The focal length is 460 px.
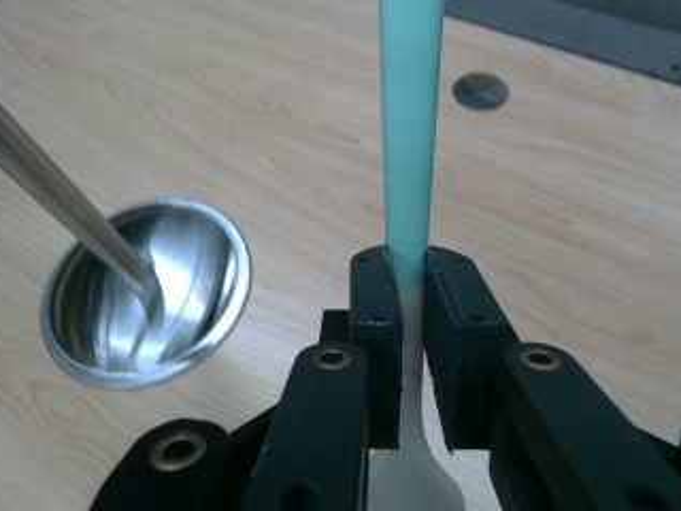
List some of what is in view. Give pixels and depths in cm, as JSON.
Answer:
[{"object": "teal-handled utensil", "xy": [407, 128], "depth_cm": 8.4}]

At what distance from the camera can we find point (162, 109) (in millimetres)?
426

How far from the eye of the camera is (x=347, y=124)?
396mm

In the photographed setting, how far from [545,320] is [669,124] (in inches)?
8.50

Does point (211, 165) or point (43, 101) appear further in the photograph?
point (43, 101)

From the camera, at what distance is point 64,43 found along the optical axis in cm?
48.9

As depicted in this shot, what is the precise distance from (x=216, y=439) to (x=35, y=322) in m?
0.33

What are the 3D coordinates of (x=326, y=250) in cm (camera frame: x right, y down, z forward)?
(-0.9, -0.4, 33.6)

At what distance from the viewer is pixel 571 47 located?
133.0cm

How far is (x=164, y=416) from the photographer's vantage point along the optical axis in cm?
28.8

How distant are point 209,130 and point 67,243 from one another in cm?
14.4

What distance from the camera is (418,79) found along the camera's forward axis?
0.260ft

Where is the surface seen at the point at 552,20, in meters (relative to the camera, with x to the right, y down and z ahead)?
(0.662, -0.735, 1.400)

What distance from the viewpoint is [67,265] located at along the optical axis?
34.1cm

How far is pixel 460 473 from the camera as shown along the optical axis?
0.834ft

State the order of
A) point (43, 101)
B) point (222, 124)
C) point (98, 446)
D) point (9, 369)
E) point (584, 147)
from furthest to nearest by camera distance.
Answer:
point (43, 101)
point (222, 124)
point (584, 147)
point (9, 369)
point (98, 446)

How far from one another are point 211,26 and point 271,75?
0.11 m

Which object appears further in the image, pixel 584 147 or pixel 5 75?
pixel 5 75
